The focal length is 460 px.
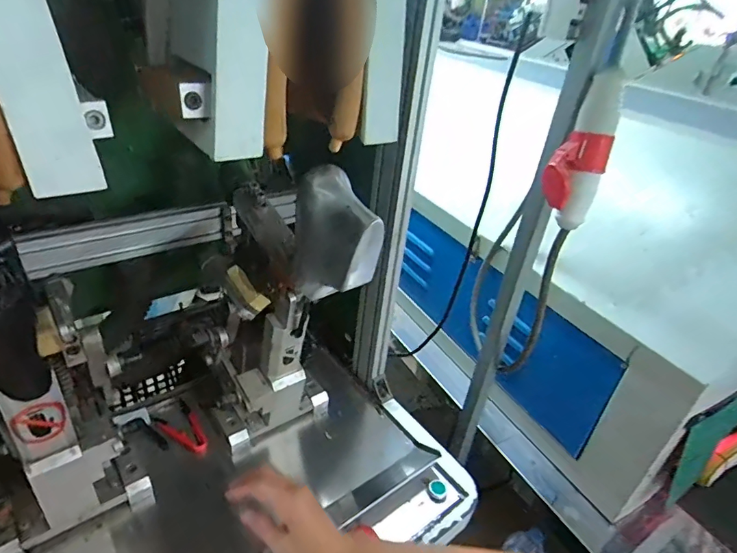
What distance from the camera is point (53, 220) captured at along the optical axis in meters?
0.667

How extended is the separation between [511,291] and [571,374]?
222 mm

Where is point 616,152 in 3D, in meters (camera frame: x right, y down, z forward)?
(0.585, -0.294, 1.077)

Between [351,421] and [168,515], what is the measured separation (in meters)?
0.329

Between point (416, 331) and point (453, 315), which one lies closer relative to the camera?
point (453, 315)

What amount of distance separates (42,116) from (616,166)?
1169 mm

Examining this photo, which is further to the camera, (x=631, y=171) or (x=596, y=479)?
(x=631, y=171)

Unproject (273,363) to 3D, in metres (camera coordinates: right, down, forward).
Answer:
(-0.139, 0.127, 0.666)

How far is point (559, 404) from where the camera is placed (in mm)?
883

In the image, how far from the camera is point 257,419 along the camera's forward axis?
0.740 meters

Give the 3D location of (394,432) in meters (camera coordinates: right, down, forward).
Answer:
(0.045, 0.273, 0.796)

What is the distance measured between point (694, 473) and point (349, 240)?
94.5cm

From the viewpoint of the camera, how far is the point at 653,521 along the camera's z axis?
0.813m

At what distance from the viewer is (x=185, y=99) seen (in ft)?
1.227

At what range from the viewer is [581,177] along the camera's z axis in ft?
1.870

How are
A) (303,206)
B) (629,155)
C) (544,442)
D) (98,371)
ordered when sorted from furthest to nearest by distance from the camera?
(629,155) → (544,442) → (98,371) → (303,206)

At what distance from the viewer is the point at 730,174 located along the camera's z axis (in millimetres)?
854

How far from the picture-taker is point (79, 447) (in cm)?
55.5

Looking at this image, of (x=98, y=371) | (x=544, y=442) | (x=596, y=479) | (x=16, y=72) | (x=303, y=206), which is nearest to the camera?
(x=16, y=72)

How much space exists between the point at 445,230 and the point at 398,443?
1.664ft

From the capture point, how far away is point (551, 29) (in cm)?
58.3

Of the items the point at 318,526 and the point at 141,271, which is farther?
the point at 141,271

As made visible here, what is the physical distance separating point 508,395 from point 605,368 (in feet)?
0.820
